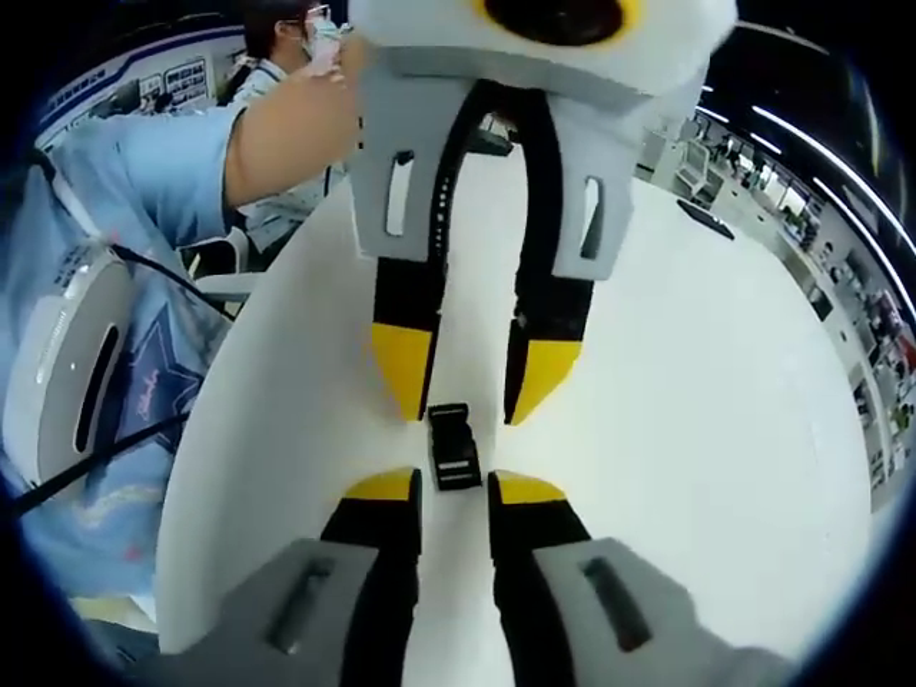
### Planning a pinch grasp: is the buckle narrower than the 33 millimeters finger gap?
yes

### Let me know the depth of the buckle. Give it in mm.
Estimated at 127 millimeters.

